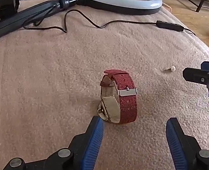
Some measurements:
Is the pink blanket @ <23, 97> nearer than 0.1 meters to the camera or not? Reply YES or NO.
NO
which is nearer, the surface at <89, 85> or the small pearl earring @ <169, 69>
The surface at <89, 85>, I think.
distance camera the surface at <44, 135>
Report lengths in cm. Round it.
It's 17 centimeters away.
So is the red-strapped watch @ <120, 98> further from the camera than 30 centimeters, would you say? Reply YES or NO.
NO
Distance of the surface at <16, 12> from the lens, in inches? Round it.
11 inches.
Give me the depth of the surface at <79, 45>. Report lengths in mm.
It's roughly 268 millimeters from the lens.
